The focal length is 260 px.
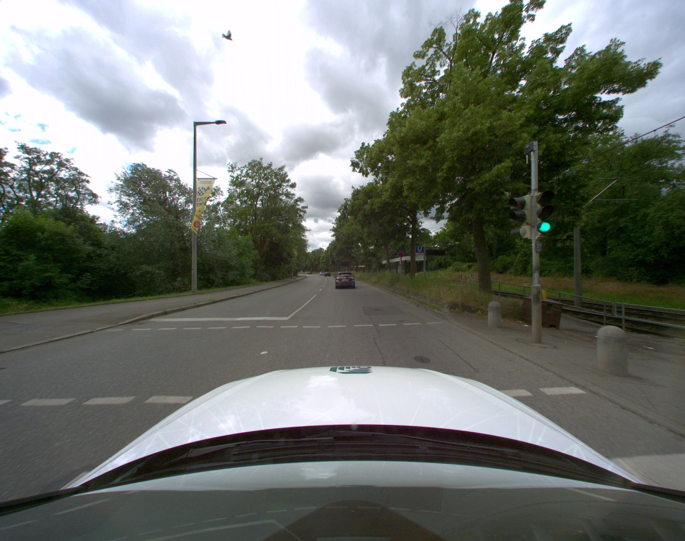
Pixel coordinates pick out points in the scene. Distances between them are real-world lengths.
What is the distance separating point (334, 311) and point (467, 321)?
4.86 m

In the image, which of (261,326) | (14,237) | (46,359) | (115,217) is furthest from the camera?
(115,217)

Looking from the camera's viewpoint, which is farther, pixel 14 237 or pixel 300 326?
pixel 14 237

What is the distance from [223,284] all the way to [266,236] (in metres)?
12.3

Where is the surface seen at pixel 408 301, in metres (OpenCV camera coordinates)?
(2.97, 1.56, 12.52)

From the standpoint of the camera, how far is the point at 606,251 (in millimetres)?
23897

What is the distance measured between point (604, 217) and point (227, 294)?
27.8m

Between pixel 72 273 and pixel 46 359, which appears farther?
pixel 72 273

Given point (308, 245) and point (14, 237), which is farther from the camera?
point (308, 245)

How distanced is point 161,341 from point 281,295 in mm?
11488

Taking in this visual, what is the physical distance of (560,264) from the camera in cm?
2530

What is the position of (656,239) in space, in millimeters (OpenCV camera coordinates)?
(20097, -1869, 16668)

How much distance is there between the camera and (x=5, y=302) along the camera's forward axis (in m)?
14.1

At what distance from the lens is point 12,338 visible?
6211mm

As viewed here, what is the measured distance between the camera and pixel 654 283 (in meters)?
18.5

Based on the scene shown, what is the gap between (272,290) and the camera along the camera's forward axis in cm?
2238

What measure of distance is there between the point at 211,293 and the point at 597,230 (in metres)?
33.2

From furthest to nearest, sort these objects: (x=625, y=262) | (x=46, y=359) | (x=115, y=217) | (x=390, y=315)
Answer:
1. (x=115, y=217)
2. (x=625, y=262)
3. (x=390, y=315)
4. (x=46, y=359)

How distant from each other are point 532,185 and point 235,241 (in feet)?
88.1

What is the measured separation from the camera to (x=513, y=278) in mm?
28166

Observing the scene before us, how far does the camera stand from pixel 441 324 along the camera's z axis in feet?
23.2

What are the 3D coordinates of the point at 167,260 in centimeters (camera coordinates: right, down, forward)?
(-1554, -71, 2220)

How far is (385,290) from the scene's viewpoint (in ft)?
62.8
